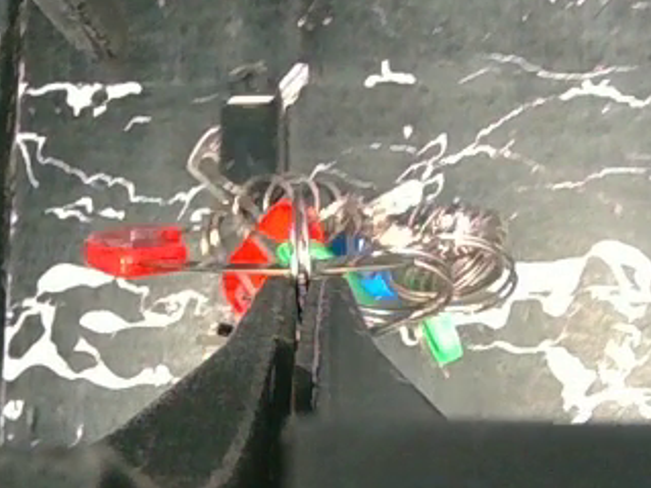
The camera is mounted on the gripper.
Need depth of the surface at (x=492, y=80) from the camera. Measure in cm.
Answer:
approx. 29.0 centimetres
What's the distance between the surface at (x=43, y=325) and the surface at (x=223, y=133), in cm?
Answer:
approx. 9.0 centimetres
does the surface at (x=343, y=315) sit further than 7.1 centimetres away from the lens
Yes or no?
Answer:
yes
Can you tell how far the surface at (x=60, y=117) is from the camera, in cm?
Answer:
approx. 31.1 centimetres
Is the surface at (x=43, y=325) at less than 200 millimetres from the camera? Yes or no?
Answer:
no
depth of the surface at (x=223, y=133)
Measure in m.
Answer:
approx. 0.302 metres
